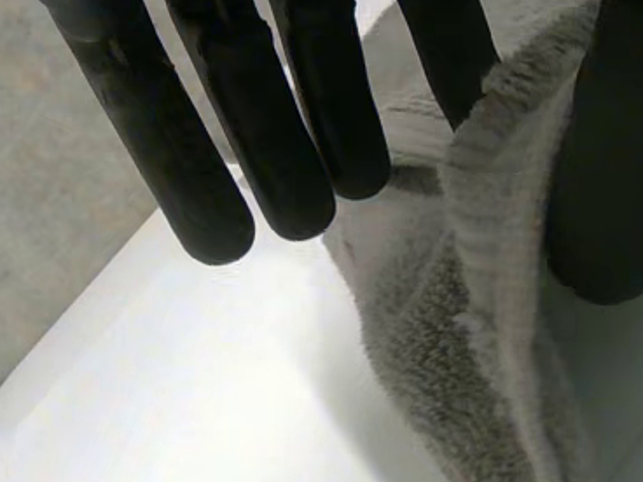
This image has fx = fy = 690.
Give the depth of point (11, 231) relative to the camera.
0.607 meters
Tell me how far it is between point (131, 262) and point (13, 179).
0.126 meters
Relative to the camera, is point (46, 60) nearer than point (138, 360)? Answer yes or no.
no
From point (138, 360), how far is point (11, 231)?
0.266 meters
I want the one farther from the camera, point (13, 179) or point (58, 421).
point (13, 179)
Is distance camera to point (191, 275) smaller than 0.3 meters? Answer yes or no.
no
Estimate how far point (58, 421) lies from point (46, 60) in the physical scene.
0.301 meters
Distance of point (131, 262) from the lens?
0.568 meters
